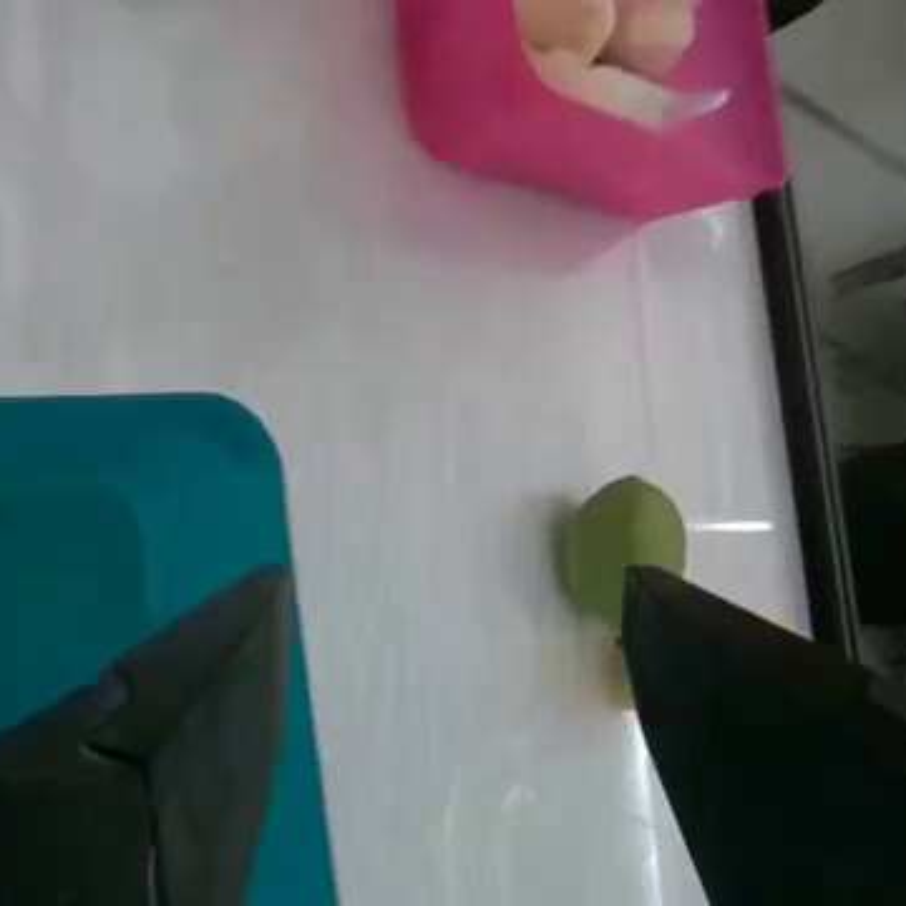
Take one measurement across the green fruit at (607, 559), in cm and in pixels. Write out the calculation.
True span ≈ 5.9 cm
Endpoints: (566, 598), (674, 499)
Span in the image = √((674 - 566)² + (598 - 499)²) = 147 px
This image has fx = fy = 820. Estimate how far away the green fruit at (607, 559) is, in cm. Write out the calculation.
Distance = focal length × true span / span in the image = 820 × 5.9 / 147 = 32.9 cm
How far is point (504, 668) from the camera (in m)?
0.319
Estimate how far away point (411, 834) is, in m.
0.281
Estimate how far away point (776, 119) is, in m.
0.375
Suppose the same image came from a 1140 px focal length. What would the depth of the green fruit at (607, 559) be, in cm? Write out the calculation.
Distance = focal length × true span / span in the image = 1140 × 5.9 / 147 = 45.8 cm
